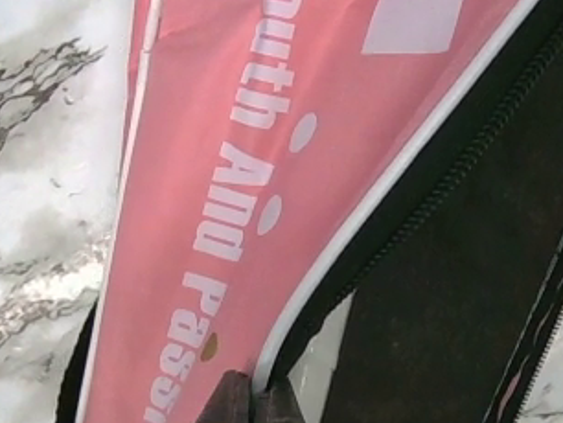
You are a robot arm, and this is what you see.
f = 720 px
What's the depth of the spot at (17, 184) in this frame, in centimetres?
26.4 centimetres.

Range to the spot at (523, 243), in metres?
0.247 metres.

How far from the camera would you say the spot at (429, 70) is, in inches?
7.1 inches.

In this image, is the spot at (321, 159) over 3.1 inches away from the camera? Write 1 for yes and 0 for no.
1

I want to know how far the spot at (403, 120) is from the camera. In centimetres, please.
17.5 centimetres.

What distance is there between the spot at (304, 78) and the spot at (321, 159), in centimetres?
2.8 centimetres.

